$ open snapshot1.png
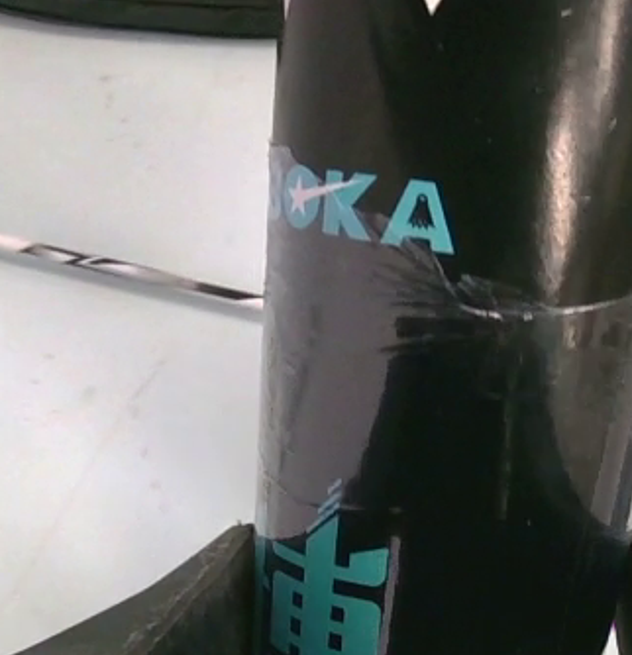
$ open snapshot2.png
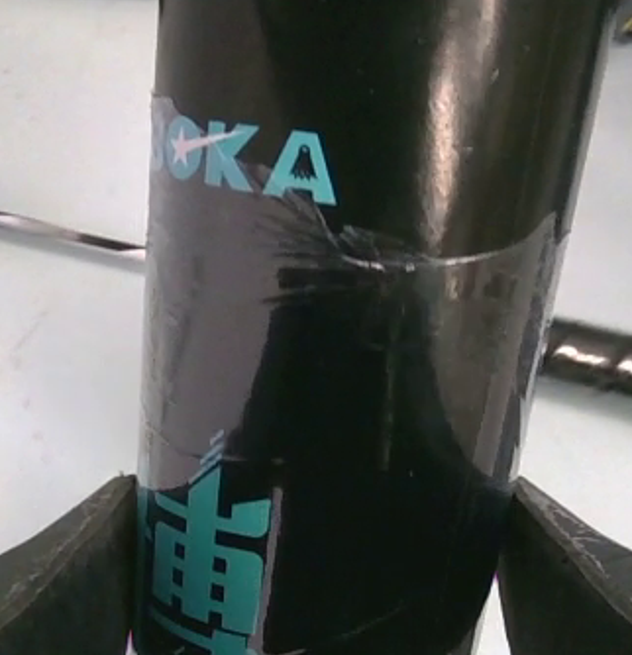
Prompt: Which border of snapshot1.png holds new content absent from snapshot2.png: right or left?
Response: left

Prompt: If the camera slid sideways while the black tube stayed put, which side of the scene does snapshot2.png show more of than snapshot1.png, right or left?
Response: right

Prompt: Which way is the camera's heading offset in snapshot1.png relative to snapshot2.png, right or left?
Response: left

